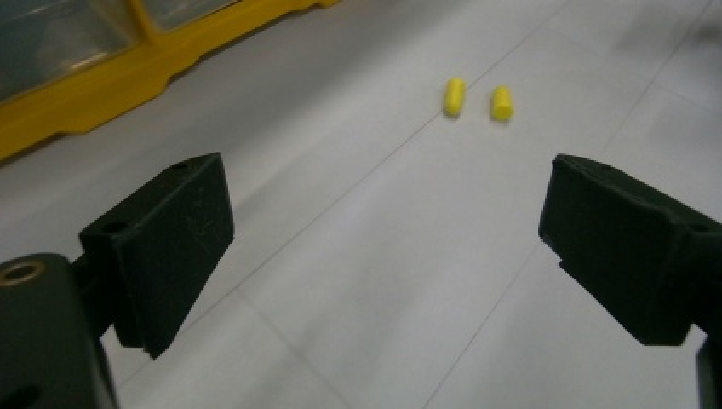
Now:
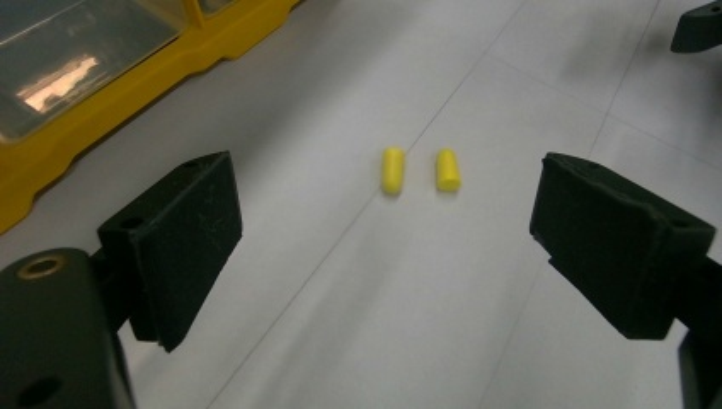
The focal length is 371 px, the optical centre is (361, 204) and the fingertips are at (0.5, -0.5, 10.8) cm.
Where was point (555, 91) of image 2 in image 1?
[605, 60]
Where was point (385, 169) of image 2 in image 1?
[448, 94]
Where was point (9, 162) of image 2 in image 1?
[159, 45]
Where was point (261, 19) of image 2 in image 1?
out of view
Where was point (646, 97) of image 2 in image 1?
[691, 73]
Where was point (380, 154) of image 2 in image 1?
[445, 84]
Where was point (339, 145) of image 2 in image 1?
[410, 77]
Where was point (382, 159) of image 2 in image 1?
[446, 87]
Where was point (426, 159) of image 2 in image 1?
[484, 94]
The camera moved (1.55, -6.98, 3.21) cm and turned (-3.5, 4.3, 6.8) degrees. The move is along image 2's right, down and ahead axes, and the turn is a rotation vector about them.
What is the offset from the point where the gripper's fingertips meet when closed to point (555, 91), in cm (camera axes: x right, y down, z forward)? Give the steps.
Match in image 1: (605, 60)
Lens distortion: small
With the camera's turn undone = (605, 60) rotated by (3.5, -4.3, -6.8) degrees = (554, 14)
Parallax in y = 14 - 91 = -77 px
Pixels from centre = 14 - 204 = -190 px
Depth = (focal length × move down - pixels from centre × move ahead) / parallax = (371 × (-6.98) - (-190) × 3.21) / (-77) = (-2589.58 - (-609.9)) / (-77) = -1979.68 / (-77) = 25.7 cm
Right of the camera ≈ 13.6 cm
Down from the camera ≈ -8.0 cm
Offset = (right, down, depth) - fingertips = (13.6, -8.0, 25.7) - (0.5, -0.5, 10.8) = (13.1, -7.5, 14.9) cm
Would the fingertips close on that exact spot? no
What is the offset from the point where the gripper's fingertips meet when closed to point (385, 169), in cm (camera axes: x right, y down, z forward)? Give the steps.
Match in image 1: (448, 94)
Lens distortion: small
With the camera's turn undone = (448, 94) rotated by (3.5, -4.3, -6.8) degrees = (406, 63)
Parallax in y = 63 - 169 = -106 px
Pixels from centre = 63 - 204 = -141 px
Depth = (focal length × move down - pixels from centre × move ahead) / parallax = (371 × (-6.98) - (-141) × 3.21) / (-106) = (-2589.58 - (-452.61)) / (-106) = -2136.97 / (-106) = 20.2 cm
Right of the camera = (x - centre x) × depth / focal length = (385 - 361) × 20.2 / 371 = 1.3 cm
Down from the camera = (y - centre y) × depth / focal length = (169 - 204) × 20.2 / 371 = -1.9 cm
Offset = (right, down, depth) - fingertips = (1.3, -1.9, 20.2) - (0.5, -0.5, 10.8) = (0.8, -1.4, 9.4) cm
Would the fingertips close on that exact spot? no
